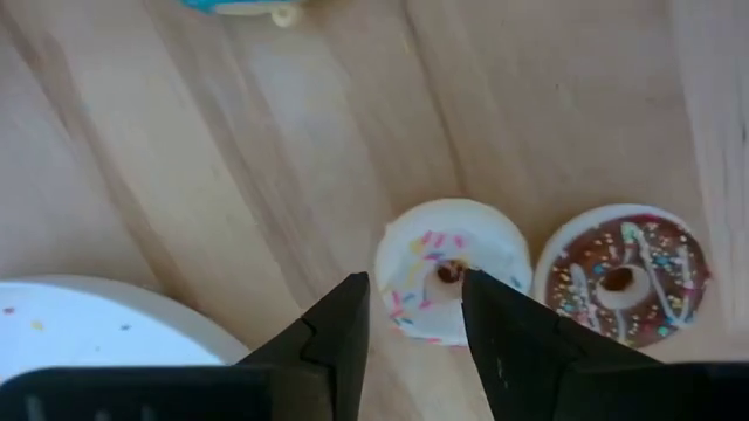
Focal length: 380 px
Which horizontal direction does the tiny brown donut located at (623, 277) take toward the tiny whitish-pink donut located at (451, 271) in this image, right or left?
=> left
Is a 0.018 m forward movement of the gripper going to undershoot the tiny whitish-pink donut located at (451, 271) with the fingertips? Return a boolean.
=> false
